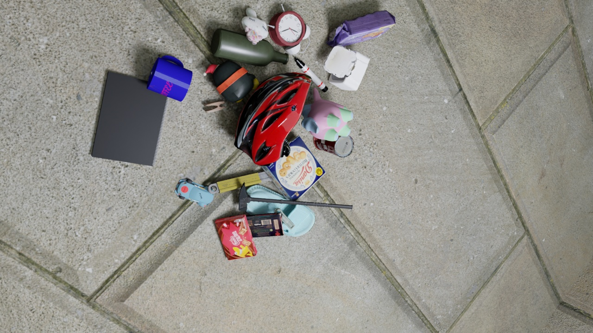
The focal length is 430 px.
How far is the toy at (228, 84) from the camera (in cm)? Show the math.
Edges: (210, 64), (242, 100)
Real span: about 12.4 cm
Apparent span = sqrt((242 - 210)^2 + (100 - 64)^2) = 48 px
Depth = focal length * real span / apparent span = 430 * 12.4 / 48 = 111.1 cm
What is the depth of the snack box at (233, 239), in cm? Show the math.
Edges: (228, 216), (242, 258)
Real span: about 12.6 cm
Apparent span = sqrt((242 - 228)^2 + (258 - 216)^2) = 44 px
Depth = focal length * real span / apparent span = 430 * 12.6 / 44 = 123.1 cm
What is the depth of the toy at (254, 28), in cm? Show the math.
Edges: (245, 10), (268, 34)
Real span: about 8.5 cm
Apparent span = sqrt((268 - 245)^2 + (34 - 10)^2) = 33 px
Depth = focal length * real span / apparent span = 430 * 8.5 / 33 = 110.8 cm
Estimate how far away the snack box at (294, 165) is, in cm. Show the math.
Edges: (289, 142), (318, 180)
Real span: about 14.1 cm
Apparent span = sqrt((318 - 289)^2 + (180 - 142)^2) = 48 px
Depth = focal length * real span / apparent span = 430 * 14.1 / 48 = 126.3 cm
